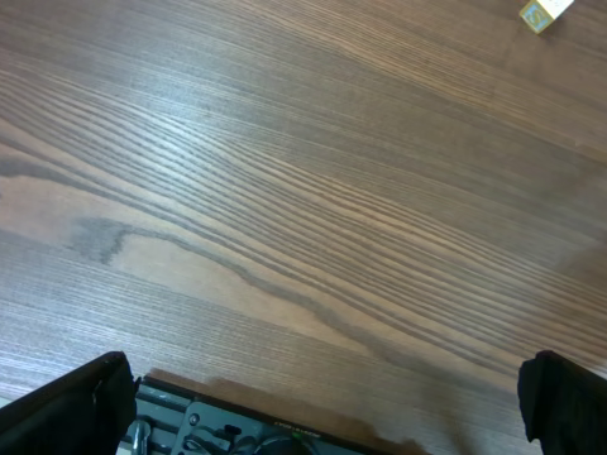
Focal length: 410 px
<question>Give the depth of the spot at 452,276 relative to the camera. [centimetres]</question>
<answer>About 40.3 centimetres.</answer>
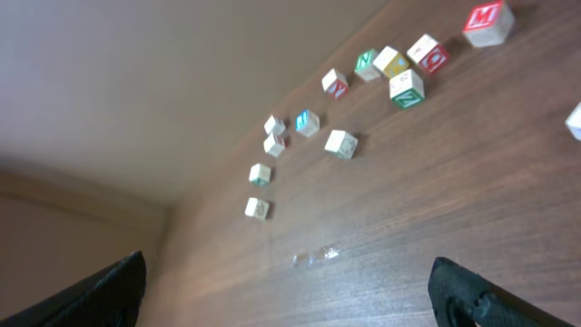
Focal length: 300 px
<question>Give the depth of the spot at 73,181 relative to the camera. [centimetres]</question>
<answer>About 93.1 centimetres.</answer>
